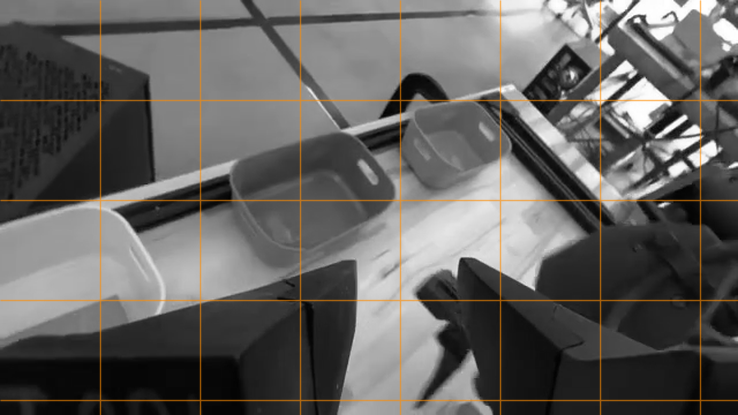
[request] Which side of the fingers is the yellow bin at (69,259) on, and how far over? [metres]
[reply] left by 0.243 m
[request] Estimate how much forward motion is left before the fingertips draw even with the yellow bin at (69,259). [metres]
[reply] 0.157 m
